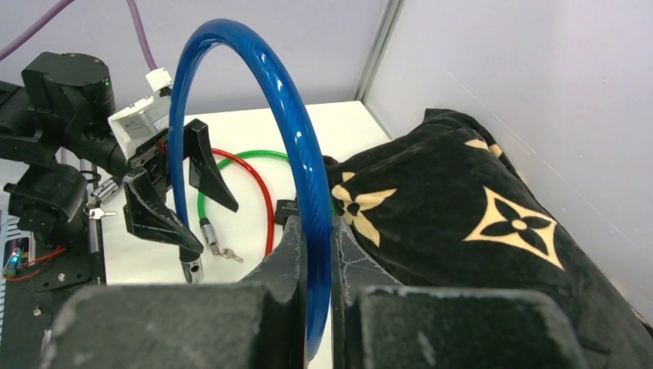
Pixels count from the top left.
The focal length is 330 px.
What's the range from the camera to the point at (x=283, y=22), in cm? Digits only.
76.7
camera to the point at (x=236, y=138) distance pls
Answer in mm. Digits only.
789
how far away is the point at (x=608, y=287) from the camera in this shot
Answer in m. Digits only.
0.477
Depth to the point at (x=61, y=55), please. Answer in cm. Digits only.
33.3
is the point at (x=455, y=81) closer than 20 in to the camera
Nope
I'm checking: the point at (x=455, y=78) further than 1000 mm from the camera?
Nope
